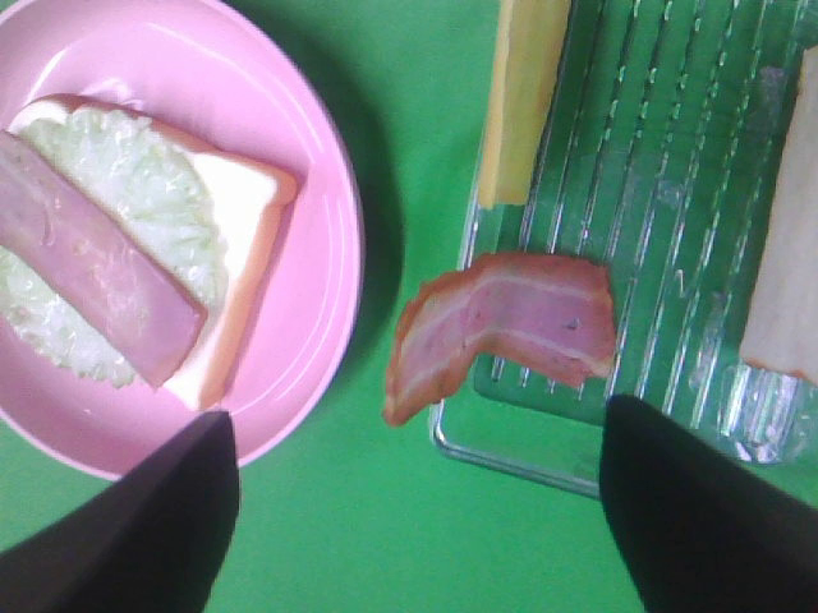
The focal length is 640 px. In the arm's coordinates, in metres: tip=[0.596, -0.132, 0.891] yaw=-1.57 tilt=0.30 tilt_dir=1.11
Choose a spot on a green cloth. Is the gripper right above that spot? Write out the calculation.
Green cloth: at (359, 520)
Spot straight below the gripper: (488, 302)
Gap right in the picture ≈ -0.058 m
Gap up in the picture ≈ -0.113 m
Picture right, in the arm's axes = (cos(yaw), sin(yaw)) = (cos(-1.57), sin(-1.57)) = (0.001, -1.000)
Picture up, in the arm's axes = (-sin(yaw), cos(yaw)) = (1.000, 0.001)
Move = gap right × picture right + gap up × picture up = -0.058 × (0.001, -1.000) + (-0.113) × (1.000, 0.001) = (-0.113, 0.058) m
Target = tip + move = (0.596, -0.132) + (-0.113, 0.058) = (0.483, -0.074) m
Length of the move = √((-0.113)² + 0.058²) = 0.127 m
Lined up (within 0.02 m)? 0.127 ≥ 0.02, so no
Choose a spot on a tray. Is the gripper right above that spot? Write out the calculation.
Tray: at (666, 130)
Spot straight below the gripper: (488, 302)
Gap right in the picture ≈ 0.058 m
Gap up in the picture ≈ 0.060 m
Picture right, in the arm's axes = (cos(yaw), sin(yaw)) = (cos(-1.57), sin(-1.57)) = (0.001, -1.000)
Picture up, in the arm's axes = (-sin(yaw), cos(yaw)) = (1.000, 0.001)
Move = gap right × picture right + gap up × picture up = 0.058 × (0.001, -1.000) + 0.060 × (1.000, 0.001) = (0.060, -0.058) m
Target = tip + move = (0.596, -0.132) + (0.060, -0.058) = (0.656, -0.190) m
Length of the move = √(0.060² + (-0.058)²) = 0.083 m
Lined up (within 0.02 m)? 0.083 ≥ 0.02, so no
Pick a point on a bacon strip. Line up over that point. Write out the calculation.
Bacon strip: at (81, 252)
Spot straight below the gripper: (488, 302)
Gap right in the picture ≈ -0.172 m
Gap up in the picture ≈ 0.008 m
Picture right, in the arm's axes = (cos(yaw), sin(yaw)) = (cos(-1.57), sin(-1.57)) = (0.001, -1.000)
Picture up, in the arm's axes = (-sin(yaw), cos(yaw)) = (1.000, 0.001)
Move = gap right × picture right + gap up × picture up = -0.172 × (0.001, -1.000) + 0.008 × (1.000, 0.001) = (0.008, 0.172) m
Target = tip + move = (0.596, -0.132) + (0.008, 0.172) = (0.604, 0.040) m
Length of the move = √(0.008² + 0.172²) = 0.172 m
Lined up already (within 0.02 m)? 0.172 ≥ 0.02, so no
